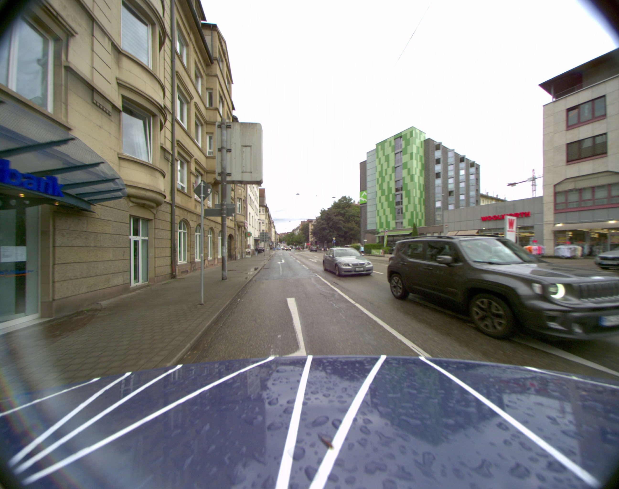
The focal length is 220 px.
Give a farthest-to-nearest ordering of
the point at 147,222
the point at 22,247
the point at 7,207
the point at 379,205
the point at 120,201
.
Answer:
the point at 379,205 > the point at 147,222 > the point at 120,201 > the point at 22,247 > the point at 7,207

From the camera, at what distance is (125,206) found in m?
6.96

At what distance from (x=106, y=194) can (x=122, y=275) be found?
3028 mm

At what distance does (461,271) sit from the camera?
3972 millimetres

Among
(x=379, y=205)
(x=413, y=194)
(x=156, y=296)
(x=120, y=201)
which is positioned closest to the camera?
(x=120, y=201)

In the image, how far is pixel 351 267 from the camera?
33.0 feet

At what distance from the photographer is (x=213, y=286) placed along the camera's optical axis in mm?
8987

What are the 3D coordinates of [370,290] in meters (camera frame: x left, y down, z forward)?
(-2.23, 1.62, 8.09)

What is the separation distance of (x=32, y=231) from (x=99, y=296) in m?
2.11

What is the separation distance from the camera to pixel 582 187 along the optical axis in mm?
18181

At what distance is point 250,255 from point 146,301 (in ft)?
94.8

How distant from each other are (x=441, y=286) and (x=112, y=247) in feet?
28.6

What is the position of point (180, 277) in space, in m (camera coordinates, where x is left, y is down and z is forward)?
(6.51, 1.50, 10.85)

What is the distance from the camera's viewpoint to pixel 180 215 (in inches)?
423

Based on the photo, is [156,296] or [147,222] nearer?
[156,296]

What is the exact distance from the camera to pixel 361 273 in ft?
32.8

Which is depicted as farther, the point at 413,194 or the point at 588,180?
the point at 413,194

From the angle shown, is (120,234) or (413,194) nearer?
(120,234)

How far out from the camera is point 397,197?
41533mm

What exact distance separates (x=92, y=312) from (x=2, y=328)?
52.0 inches

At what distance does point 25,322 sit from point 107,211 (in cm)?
309

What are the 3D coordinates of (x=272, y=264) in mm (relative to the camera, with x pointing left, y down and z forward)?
(3622, 1670, 20651)

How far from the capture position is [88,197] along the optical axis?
4799 mm
